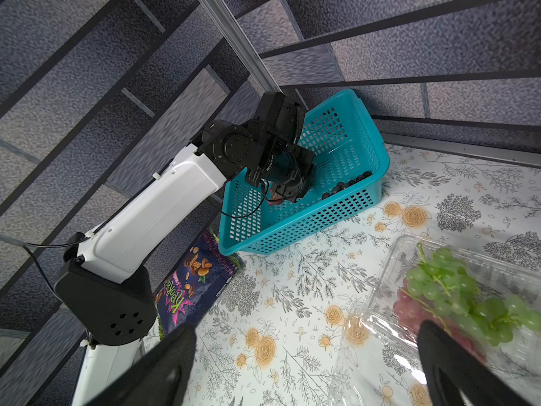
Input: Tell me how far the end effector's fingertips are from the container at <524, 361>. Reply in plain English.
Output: The gap between the jaw tips and the container at <524, 361> is about 30 cm.
